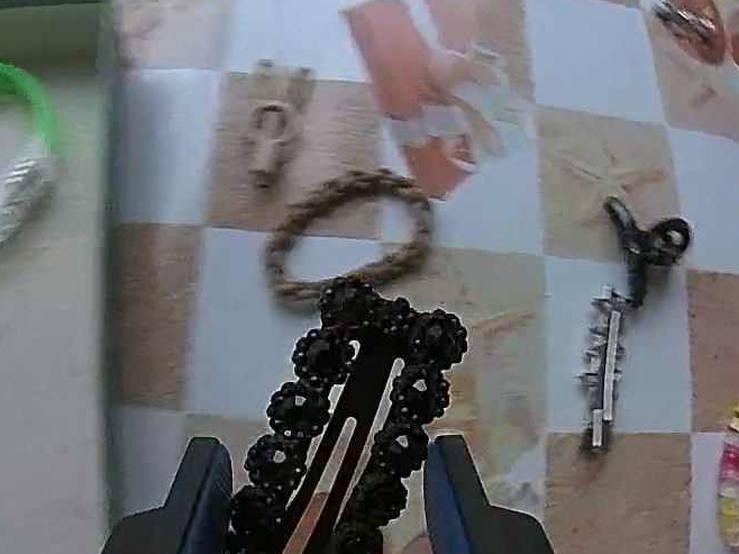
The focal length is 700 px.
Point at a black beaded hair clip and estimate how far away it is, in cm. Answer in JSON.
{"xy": [322, 471], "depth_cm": 11.9}
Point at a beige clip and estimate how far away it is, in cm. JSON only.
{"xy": [279, 90], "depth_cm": 26.6}
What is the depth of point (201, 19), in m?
0.27
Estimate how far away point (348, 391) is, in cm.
12.1
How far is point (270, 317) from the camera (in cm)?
24.0
